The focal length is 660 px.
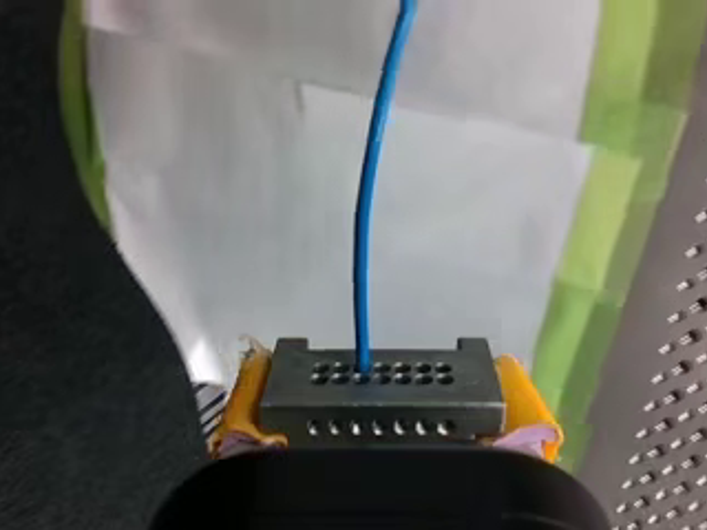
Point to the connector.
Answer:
(383,387)

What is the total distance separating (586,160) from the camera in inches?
14.53

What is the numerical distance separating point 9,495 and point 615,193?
0.449 m

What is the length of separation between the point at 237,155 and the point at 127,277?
0.174 metres

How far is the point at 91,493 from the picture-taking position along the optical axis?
0.527 m

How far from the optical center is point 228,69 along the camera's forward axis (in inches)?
18.42

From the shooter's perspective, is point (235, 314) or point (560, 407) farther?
point (235, 314)

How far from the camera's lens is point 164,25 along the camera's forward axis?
1.572 feet

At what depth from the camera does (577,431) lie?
42.8 centimetres

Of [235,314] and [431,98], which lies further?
[235,314]

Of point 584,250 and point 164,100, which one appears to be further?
point 164,100

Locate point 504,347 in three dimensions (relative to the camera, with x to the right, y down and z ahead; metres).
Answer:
(0.100, 0.055, 0.435)

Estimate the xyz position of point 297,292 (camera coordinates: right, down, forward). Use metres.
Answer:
(-0.044, 0.022, 0.519)

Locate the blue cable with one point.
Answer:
(365, 221)

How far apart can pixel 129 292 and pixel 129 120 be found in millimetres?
149

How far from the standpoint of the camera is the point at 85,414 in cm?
52.4

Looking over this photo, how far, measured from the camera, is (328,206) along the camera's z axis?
47.0cm

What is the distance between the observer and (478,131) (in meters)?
0.394

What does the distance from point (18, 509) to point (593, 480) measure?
400 mm
